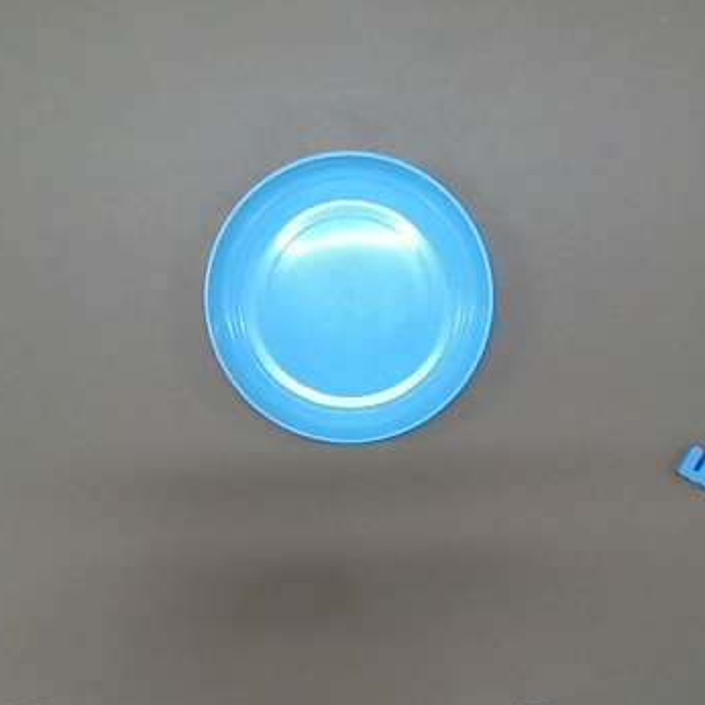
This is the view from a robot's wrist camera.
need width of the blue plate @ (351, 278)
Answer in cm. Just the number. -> 19.5
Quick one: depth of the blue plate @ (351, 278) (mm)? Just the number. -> 551
